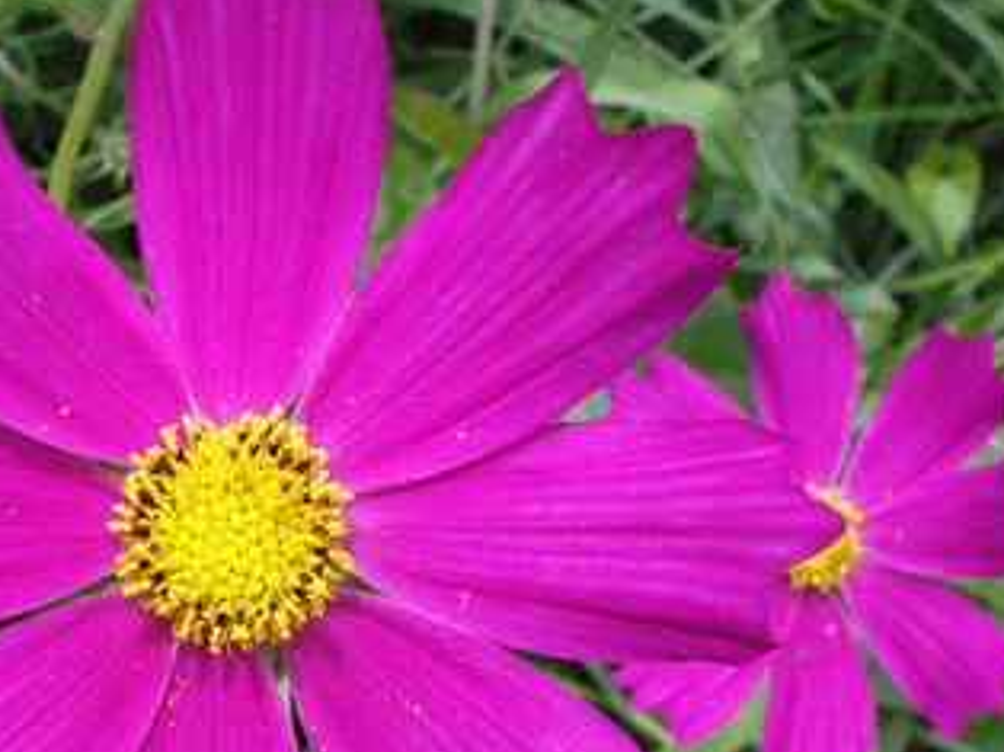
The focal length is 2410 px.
### Range to the flower disc floret at (231, 532) (centimeters)? Just the number.
16.6

### Estimate the camera's range to the pink petal at (254, 158). I need it in centimeters. Just the number.
16.2

### Please report the distance between the lens and the pink cosmos flower at (235, 536). I need it in centimeters. Just the number.
16.6

### what is distance of pixel (458, 251) to the camera
I need it in centimeters. Just the number.
16.1

### Range to pixel (247, 539) (centimeters)? Just the number.
16.6

